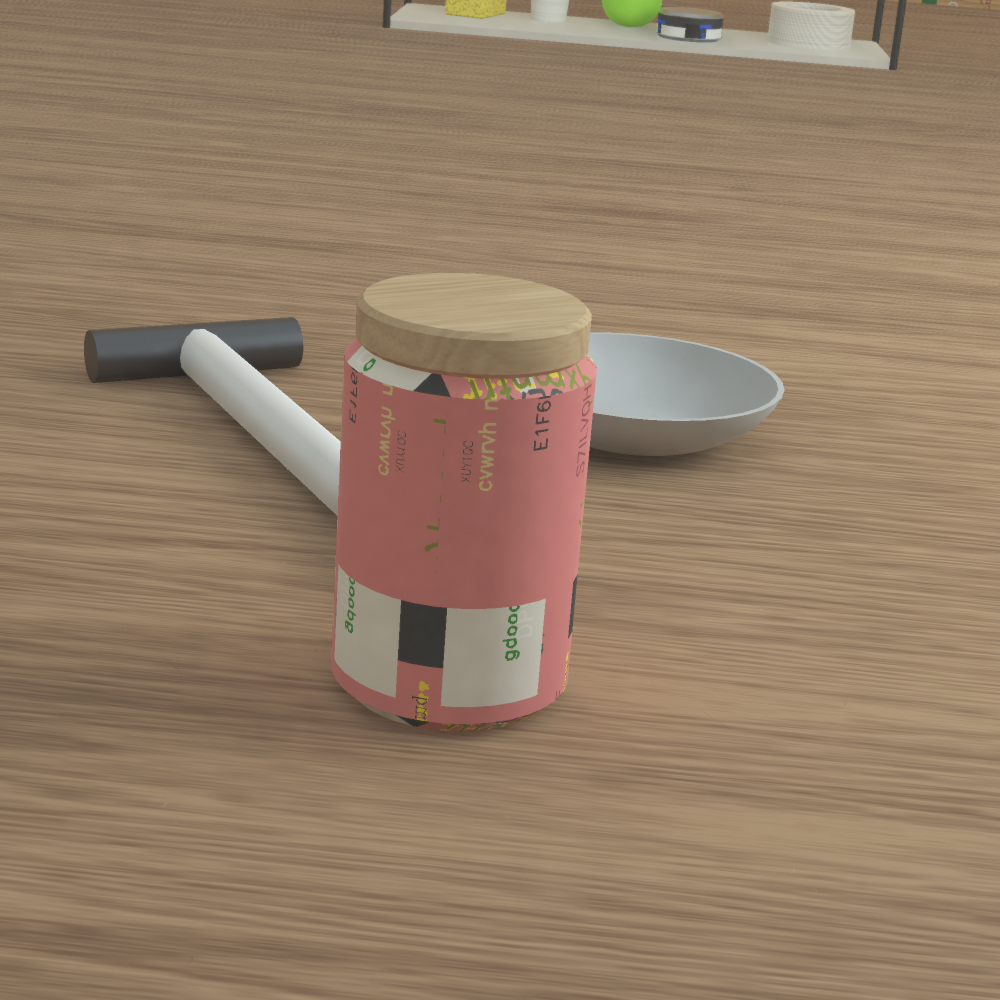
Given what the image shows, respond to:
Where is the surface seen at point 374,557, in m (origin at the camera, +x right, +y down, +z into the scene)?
(-0.041, 0.019, 0.602)

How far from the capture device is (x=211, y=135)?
5.219 ft

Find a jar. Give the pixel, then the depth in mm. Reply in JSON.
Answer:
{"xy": [461, 498], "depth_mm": 584}

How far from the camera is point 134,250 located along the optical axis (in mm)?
1198

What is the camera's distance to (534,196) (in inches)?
57.02

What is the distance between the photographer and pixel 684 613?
724 millimetres

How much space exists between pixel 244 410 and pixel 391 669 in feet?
0.935

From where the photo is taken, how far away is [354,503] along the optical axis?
605 mm

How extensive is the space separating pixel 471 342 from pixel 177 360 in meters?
0.407

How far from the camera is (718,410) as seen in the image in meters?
0.940

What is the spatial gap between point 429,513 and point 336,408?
350mm

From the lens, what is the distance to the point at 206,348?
92.6cm

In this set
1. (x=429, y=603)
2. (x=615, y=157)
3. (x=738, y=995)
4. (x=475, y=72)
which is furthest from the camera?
(x=475, y=72)

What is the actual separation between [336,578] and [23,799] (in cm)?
12.9

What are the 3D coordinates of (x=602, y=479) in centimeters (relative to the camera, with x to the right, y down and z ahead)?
(4.8, -1.0, 85.9)

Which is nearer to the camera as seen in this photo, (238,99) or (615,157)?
(615,157)

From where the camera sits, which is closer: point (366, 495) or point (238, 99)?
point (366, 495)

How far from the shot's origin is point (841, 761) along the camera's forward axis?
62.0 cm
